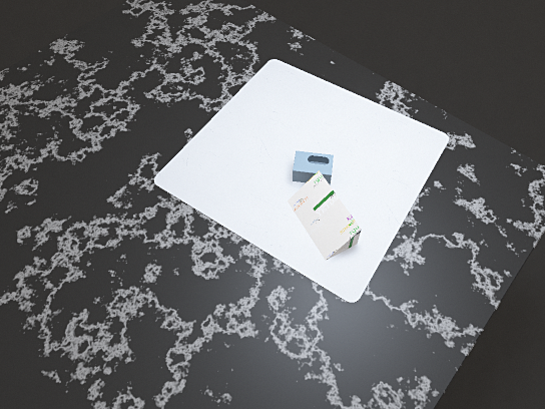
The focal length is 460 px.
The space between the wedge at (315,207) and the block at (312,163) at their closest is 0.006 m.
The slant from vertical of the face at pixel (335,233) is 50 deg.
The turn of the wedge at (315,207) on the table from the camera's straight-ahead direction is 26 deg.
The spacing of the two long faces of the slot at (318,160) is 0.019 m.
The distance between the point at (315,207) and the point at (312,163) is 0.089 m.
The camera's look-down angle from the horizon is 59 deg.
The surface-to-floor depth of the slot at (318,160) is 0.019 m.
